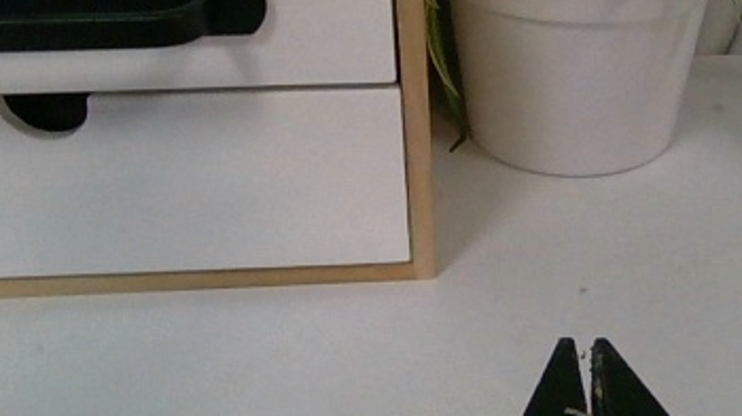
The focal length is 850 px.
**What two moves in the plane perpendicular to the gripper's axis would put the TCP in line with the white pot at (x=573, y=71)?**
Shift 3.7 centimetres to the right and 12.6 centimetres down.

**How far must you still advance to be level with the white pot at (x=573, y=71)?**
The white pot at (x=573, y=71) is 37.3 centimetres ahead.

